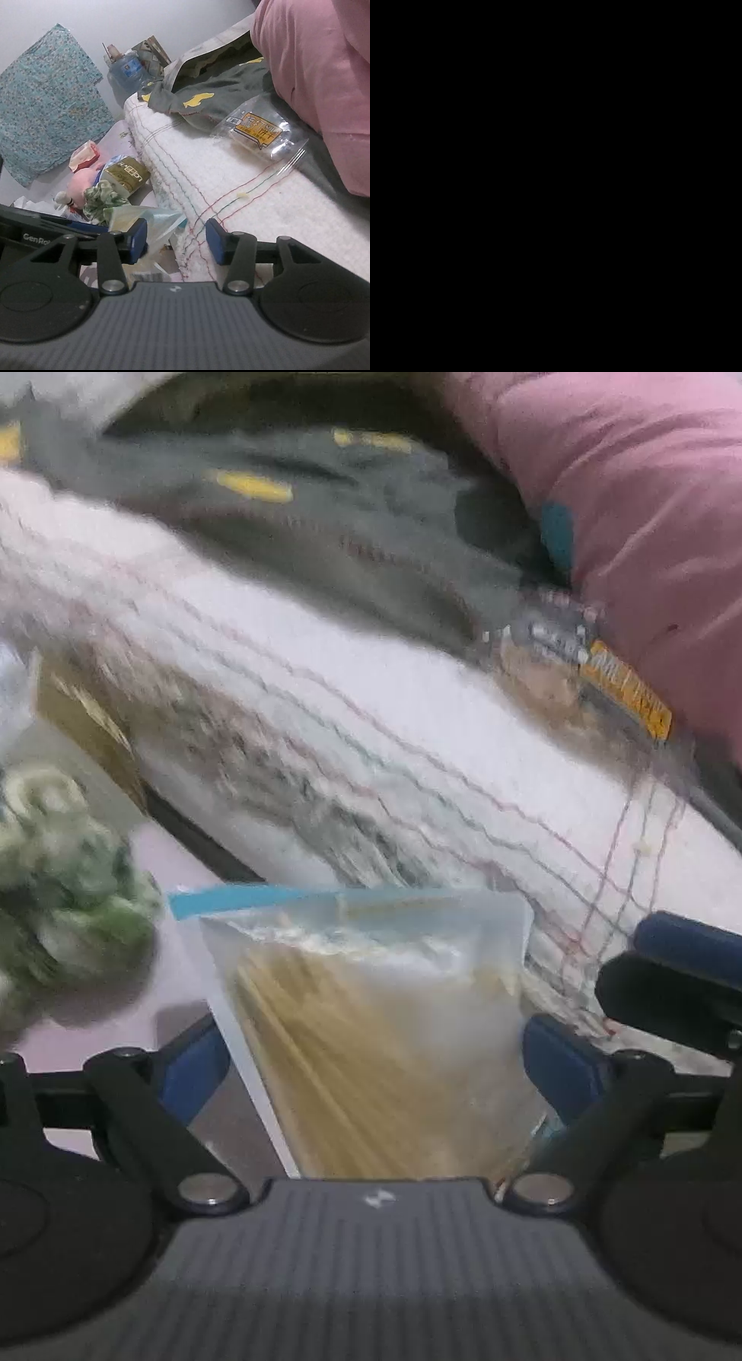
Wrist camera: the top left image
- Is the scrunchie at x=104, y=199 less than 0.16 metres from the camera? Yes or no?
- no
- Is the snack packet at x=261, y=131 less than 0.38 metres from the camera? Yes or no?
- yes
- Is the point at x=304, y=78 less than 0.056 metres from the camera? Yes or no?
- no
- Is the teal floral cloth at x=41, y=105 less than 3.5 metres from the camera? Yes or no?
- yes
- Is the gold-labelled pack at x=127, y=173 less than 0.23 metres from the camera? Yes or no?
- no
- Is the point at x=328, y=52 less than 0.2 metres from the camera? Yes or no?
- yes
